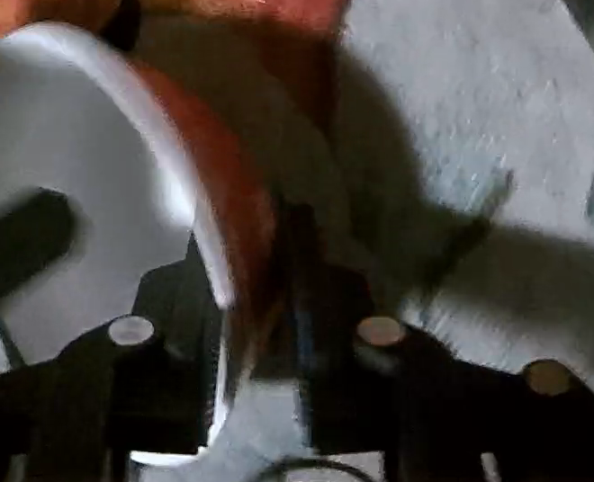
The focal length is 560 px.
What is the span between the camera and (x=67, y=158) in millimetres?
142

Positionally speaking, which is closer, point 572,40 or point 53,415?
point 53,415

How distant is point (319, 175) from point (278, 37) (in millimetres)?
37

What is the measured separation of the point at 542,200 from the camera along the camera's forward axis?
0.114m

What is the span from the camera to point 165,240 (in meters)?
0.147

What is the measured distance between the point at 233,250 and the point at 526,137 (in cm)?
6.7

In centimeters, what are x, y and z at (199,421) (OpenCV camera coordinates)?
(-1.3, 2.6, 7.4)

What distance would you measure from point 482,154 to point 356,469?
0.336ft

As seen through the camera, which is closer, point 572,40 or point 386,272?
point 572,40

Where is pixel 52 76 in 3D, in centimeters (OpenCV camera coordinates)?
(-6.1, -3.9, 12.4)

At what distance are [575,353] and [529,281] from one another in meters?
0.023

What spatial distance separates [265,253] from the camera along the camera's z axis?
0.377 ft

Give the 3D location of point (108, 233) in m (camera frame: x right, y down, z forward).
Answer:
(-0.052, -0.001, 0.148)

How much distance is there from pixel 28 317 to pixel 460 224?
0.410 feet

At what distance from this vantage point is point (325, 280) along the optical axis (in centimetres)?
9.9

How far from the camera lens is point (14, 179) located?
14.6 cm

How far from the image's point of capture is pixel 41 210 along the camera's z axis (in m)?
0.114

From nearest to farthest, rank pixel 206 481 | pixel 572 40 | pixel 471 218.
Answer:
pixel 572 40
pixel 471 218
pixel 206 481

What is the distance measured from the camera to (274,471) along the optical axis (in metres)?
0.178

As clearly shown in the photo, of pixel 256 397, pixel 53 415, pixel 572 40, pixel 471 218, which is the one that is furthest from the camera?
pixel 256 397

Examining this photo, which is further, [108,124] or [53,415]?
[108,124]

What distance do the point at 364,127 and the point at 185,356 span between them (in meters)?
0.073

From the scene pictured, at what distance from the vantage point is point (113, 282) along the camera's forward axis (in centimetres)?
15.2
